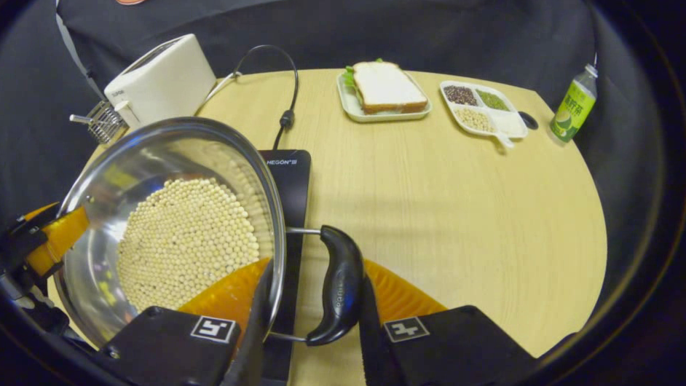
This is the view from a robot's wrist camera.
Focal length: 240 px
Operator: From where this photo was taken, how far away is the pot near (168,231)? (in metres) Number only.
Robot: 0.198
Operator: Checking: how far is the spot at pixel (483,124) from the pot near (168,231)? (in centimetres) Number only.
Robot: 48.6
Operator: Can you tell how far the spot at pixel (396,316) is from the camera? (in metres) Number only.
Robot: 0.088
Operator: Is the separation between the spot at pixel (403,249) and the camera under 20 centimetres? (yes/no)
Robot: No
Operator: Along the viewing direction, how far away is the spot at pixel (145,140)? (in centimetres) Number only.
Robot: 18.5
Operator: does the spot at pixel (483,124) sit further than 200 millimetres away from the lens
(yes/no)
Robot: Yes
